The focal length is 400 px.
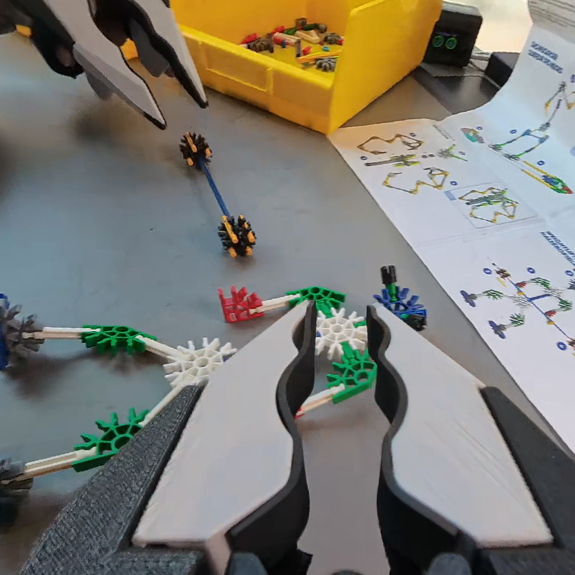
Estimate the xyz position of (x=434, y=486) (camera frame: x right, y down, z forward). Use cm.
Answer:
(2.7, 3.6, 6.4)

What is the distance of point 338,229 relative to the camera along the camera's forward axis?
1.041 ft

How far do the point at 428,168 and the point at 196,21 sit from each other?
0.30m

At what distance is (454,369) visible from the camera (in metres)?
0.10

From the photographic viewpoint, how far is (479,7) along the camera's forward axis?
370.8 cm

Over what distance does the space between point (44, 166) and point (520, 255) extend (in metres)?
0.38

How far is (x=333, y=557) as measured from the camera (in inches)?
6.08

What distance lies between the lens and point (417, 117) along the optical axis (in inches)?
18.32

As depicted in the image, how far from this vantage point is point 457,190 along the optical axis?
36.3 centimetres

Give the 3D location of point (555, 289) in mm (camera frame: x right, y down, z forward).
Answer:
(204, 2, 276)

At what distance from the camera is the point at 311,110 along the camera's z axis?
1.331ft

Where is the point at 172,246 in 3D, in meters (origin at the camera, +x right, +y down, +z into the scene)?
(-0.075, -0.024, 0.293)

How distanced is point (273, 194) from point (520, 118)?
0.30 m

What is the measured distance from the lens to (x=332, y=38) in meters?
0.59

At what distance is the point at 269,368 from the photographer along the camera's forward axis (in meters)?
0.10
